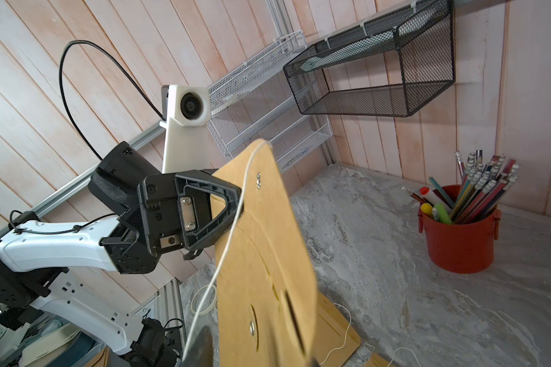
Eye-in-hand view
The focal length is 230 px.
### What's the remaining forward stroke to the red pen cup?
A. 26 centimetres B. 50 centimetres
A. 26 centimetres

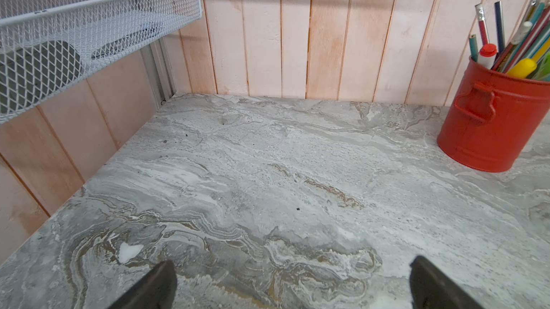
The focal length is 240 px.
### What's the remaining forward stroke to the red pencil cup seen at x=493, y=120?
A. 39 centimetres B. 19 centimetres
B. 19 centimetres

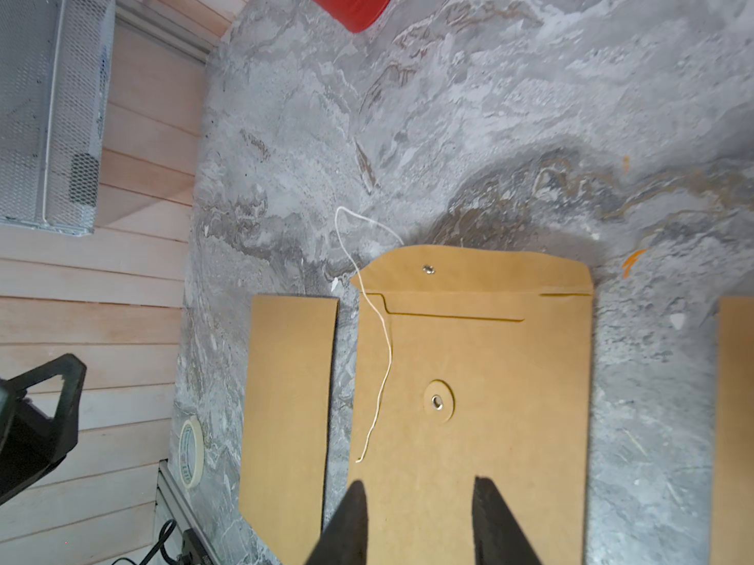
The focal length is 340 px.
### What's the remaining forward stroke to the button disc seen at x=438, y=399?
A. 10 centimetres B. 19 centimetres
A. 10 centimetres

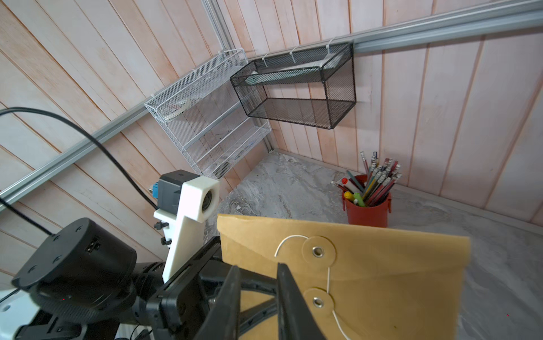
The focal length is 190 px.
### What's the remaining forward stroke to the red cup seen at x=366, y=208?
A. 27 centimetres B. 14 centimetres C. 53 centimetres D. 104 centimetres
A. 27 centimetres

